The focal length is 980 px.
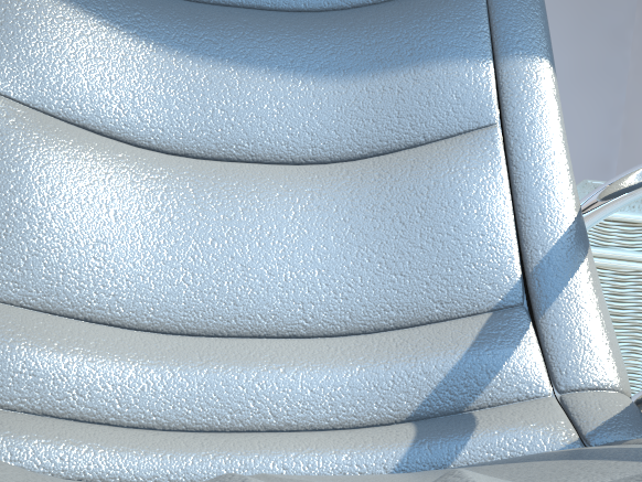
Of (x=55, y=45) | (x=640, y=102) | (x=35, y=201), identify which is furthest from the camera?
(x=640, y=102)

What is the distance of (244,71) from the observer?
3.37 ft

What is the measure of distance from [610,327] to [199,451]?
1.35ft

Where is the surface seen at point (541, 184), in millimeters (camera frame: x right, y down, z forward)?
(223, -57, 980)

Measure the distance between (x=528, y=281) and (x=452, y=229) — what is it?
0.09 metres

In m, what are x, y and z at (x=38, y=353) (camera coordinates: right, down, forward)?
(-0.23, 0.09, 0.81)

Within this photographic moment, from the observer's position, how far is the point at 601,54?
152 inches

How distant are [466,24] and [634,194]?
0.89 feet

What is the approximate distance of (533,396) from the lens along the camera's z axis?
87 cm

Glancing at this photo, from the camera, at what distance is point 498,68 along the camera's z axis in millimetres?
1048

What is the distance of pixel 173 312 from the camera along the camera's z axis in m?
0.89

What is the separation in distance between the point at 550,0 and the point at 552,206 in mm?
3041

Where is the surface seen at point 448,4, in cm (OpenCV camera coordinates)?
(14, -26, 109)

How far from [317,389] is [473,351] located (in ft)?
0.49

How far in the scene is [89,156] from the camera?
932 mm

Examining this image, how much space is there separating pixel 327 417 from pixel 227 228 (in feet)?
0.68

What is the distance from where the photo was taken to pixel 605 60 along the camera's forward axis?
12.7 ft

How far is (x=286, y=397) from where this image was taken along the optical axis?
0.86 metres

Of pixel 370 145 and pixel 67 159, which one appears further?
pixel 370 145

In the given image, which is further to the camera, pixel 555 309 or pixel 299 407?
pixel 555 309

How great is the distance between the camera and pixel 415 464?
2.64 ft

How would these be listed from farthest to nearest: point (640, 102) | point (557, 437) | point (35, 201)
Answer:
point (640, 102) → point (35, 201) → point (557, 437)

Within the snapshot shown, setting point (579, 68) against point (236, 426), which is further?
point (579, 68)
